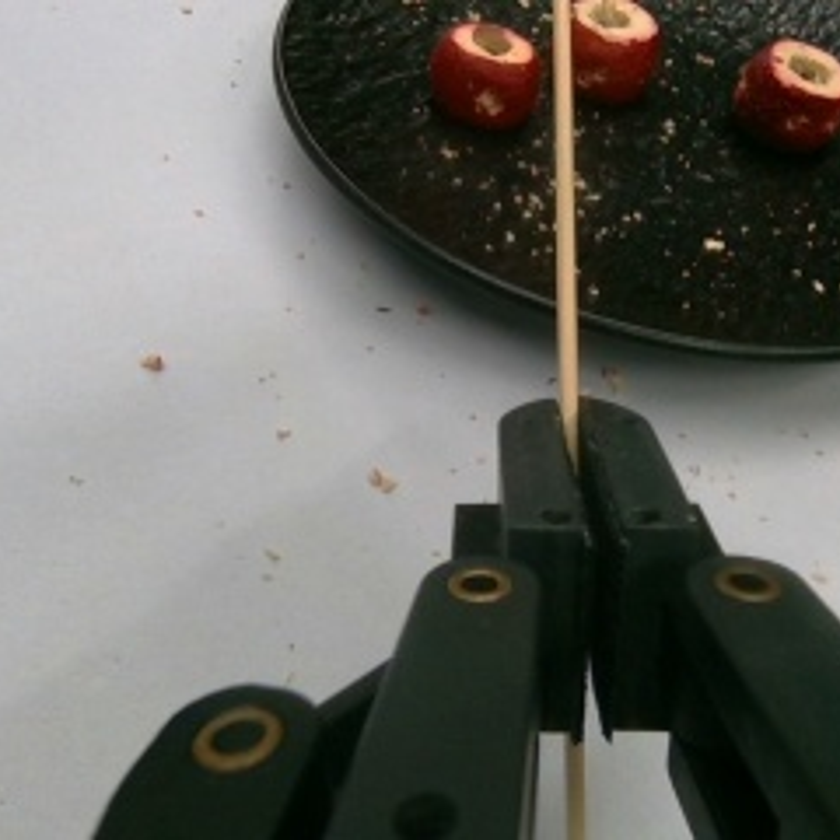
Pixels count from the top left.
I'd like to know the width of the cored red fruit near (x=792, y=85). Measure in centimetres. 3.1 centimetres.
